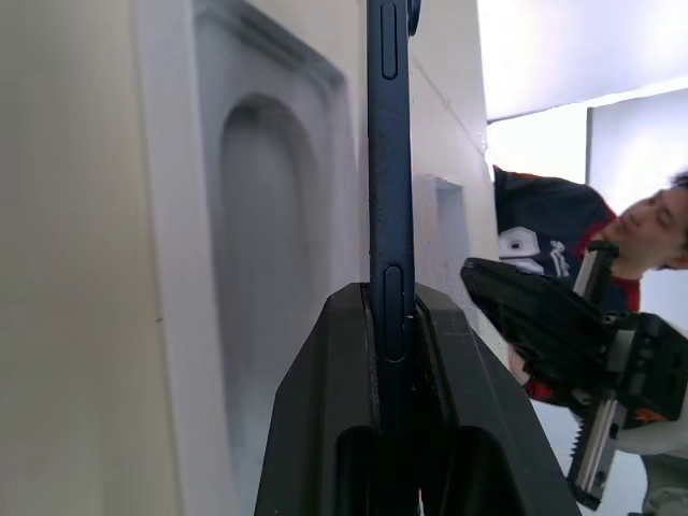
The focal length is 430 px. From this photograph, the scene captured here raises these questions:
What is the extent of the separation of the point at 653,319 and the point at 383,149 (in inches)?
6.34

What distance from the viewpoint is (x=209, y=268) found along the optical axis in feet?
0.421

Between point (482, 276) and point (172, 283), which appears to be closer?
point (172, 283)

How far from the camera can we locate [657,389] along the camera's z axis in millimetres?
172

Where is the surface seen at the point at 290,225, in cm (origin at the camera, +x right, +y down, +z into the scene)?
(-2.1, -1.3, 16.8)

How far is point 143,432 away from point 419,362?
0.081 meters

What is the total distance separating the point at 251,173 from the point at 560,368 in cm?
14.5

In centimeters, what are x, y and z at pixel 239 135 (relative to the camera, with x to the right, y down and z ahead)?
(-3.6, -4.2, 14.3)

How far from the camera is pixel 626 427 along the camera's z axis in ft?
0.613

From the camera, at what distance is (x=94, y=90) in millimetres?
107

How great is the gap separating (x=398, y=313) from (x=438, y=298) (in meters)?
0.011

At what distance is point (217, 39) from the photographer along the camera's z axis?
13.2 centimetres

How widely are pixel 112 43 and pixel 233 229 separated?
61 mm

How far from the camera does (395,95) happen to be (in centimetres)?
8.5

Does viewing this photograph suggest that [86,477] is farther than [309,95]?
No

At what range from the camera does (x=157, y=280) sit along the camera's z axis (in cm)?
11.7

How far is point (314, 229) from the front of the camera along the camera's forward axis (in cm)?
18.1

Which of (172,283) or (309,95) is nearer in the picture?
(172,283)

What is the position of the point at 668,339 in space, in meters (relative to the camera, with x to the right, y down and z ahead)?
(0.136, 0.034, 0.176)

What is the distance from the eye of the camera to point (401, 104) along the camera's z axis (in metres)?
0.085
